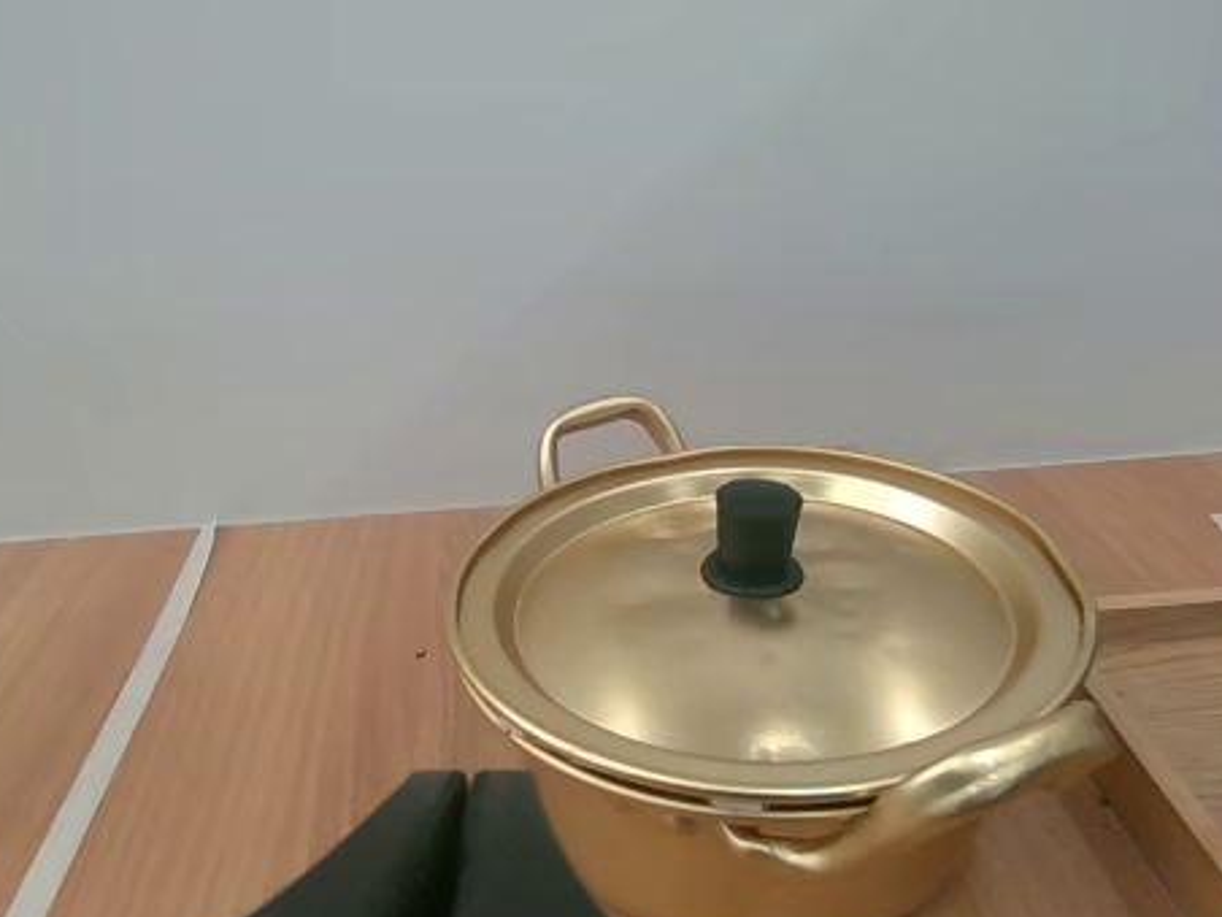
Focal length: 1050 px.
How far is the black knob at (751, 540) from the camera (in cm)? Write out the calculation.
Actual size ≈ 3.2 cm
Edge pixels: (751, 480), (751, 599)
Size in the image = 599 − 480 = 119 px
Depth = focal length × actual size ÷ size in the image = 1050 × 3.2 ÷ 119 = 28.2 cm
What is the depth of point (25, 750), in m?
0.364
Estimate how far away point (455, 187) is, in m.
0.424
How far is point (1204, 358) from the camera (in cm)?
48.1
